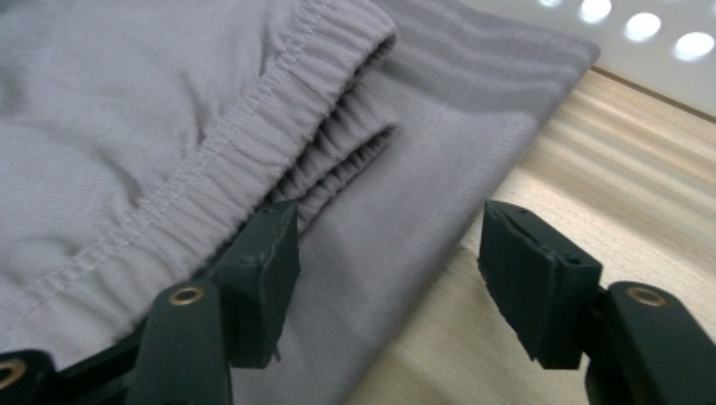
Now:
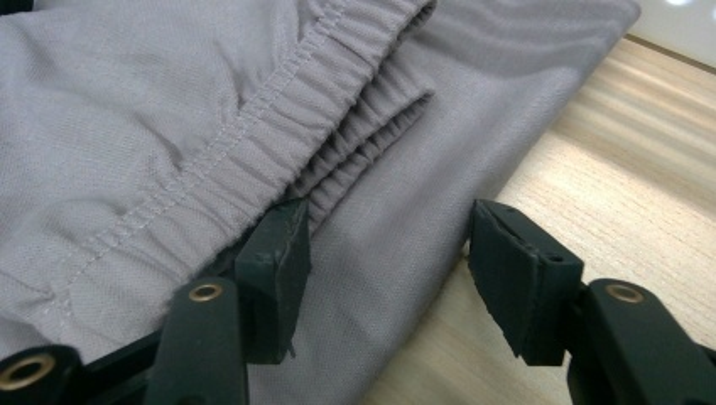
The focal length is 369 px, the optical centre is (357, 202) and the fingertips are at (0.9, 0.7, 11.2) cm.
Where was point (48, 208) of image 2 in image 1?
[2, 247]
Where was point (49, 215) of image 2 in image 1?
[2, 255]
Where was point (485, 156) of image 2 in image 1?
[446, 191]
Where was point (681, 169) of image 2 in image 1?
[644, 205]
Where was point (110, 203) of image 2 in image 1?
[64, 241]
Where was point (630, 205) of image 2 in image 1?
[592, 241]
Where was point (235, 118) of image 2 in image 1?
[194, 154]
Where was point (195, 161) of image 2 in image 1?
[152, 198]
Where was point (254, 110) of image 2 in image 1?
[213, 146]
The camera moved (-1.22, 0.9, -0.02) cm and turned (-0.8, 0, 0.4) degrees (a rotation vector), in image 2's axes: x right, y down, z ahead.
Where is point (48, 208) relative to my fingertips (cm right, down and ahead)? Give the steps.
Same point in image 1: (2, 247)
Lens distortion: small
Corrected for the turn = (2, 247) rotated by (0.8, 0, -0.4) degrees = (3, 244)
Parallax in x = 3 - 48 = -45 px
Pixels from centre = 3 - 357 = -354 px
Depth = (focal length × move right - pixels from centre × move ahead) / parallax = (369 × (-1.22) - (-354) × (-0.02)) / (-45) = (-450.18 - 7.08) / (-45) = -457.26 / (-45) = 10.2 cm
Right of the camera ≈ -8.7 cm
Down from the camera ≈ 0.2 cm
From the fingertips = (right, down, depth) - fingertips = (-8.7, 0.2, 10.2) - (0.9, 0.7, 11.2) = (-9.6, -0.5, -1.0) cm
Between the fingers? no
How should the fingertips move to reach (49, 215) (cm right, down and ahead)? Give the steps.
Same point in image 1: (2, 255)
Lens distortion: small
Corrected for the turn = (2, 255) rotated by (0.8, 0, -0.4) degrees = (3, 252)
Parallax in x = 3 - 49 = -46 px
Pixels from centre = 3 - 357 = -354 px
Depth = (focal length × move right - pixels from centre × move ahead) / parallax = (369 × (-1.22) - (-354) × (-0.02)) / (-46) = (-450.18 - 7.08) / (-46) = -457.26 / (-46) = 9.9 cm
Right of the camera = (x - centre x) × depth / focal length = (49 - 357) × 9.9 / 369 = -8.3 cm
Down from the camera = (y - centre y) × depth / focal length = (215 - 202) × 9.9 / 369 = 0.3 cm
From the fingertips = (right, down, depth) - fingertips = (-8.3, 0.3, 9.9) - (0.9, 0.7, 11.2) = (-9.2, -0.4, -1.3) cm
Between the fingers? no
